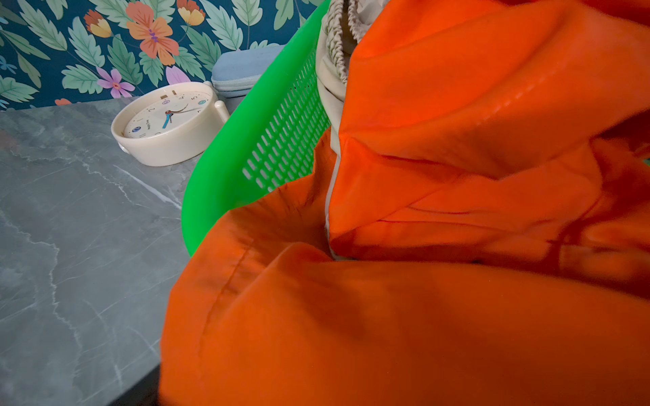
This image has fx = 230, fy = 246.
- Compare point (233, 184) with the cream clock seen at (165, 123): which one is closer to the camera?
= point (233, 184)
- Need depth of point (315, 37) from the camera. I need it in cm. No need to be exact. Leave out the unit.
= 23
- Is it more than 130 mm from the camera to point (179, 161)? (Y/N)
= Y
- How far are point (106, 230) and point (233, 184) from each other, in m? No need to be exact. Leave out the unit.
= 0.20
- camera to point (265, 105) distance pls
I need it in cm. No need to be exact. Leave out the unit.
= 17
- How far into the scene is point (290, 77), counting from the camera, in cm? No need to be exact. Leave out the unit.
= 20
